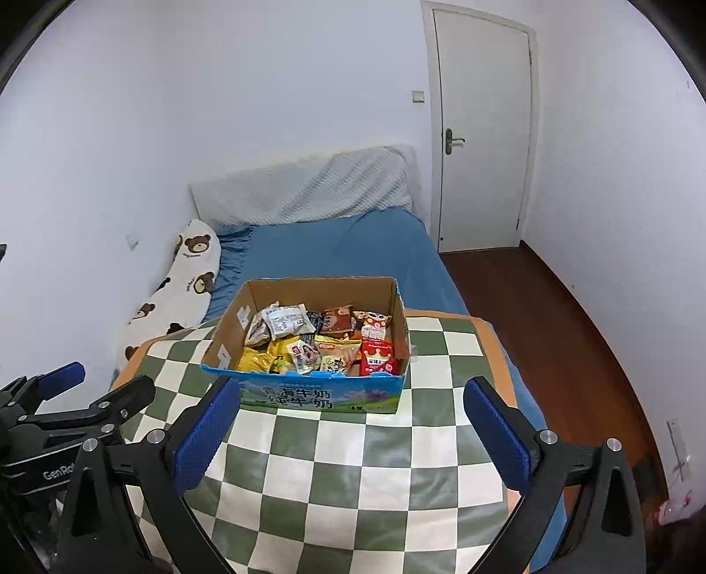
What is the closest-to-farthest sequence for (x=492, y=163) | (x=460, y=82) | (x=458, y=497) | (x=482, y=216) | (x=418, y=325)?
(x=458, y=497) → (x=418, y=325) → (x=460, y=82) → (x=492, y=163) → (x=482, y=216)

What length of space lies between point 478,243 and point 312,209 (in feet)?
4.60

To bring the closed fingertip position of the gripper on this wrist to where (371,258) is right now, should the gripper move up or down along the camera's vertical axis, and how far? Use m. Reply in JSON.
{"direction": "up", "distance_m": 0.243}

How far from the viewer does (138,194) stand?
1.03 m

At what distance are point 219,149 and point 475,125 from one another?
1717 mm

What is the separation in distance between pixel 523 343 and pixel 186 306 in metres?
1.85

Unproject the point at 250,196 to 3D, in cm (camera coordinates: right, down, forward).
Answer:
(-65.6, -68.1, 162.2)

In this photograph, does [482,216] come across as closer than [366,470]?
No

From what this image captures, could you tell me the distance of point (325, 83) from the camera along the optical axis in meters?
1.25

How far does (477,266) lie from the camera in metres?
1.98

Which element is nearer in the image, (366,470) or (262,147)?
(366,470)

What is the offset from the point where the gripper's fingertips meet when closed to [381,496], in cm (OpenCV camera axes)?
(4.6, 26.3, 20.7)

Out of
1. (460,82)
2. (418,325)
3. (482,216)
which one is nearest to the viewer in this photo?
(418,325)

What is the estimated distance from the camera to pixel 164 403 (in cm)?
43.9

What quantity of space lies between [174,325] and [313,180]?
46.42 inches

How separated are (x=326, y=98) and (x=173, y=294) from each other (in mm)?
1413

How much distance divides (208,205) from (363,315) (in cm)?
161.6

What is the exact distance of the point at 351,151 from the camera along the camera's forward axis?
151.5cm

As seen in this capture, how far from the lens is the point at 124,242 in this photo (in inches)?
37.65

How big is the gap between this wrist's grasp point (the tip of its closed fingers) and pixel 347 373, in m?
0.38

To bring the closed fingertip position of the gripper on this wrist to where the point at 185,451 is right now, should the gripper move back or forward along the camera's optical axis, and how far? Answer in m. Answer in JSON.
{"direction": "back", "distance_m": 0.067}

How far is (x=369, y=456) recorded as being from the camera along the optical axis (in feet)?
1.25

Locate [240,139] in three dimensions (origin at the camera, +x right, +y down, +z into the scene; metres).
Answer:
(-0.701, -1.023, 1.420)

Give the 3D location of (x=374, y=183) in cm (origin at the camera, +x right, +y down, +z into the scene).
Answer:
(15.9, -74.4, 164.0)

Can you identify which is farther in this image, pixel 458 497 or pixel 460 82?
pixel 460 82

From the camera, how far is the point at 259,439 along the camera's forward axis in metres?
0.41

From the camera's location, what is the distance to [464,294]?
1.75 meters
